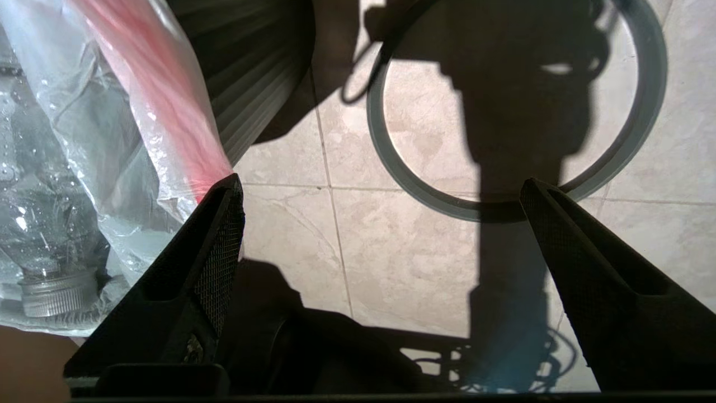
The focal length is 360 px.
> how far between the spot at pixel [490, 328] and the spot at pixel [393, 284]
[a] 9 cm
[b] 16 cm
[b]
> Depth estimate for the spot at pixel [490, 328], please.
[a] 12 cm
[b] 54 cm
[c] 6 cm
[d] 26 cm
[b]
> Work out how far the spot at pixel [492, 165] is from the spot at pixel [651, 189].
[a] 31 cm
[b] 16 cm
[b]
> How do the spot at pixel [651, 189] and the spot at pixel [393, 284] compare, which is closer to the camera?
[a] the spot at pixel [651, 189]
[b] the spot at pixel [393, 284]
[a]
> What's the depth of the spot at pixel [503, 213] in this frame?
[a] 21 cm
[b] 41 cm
[b]
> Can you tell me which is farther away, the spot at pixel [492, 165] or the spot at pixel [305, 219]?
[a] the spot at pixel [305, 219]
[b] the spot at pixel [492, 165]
[a]
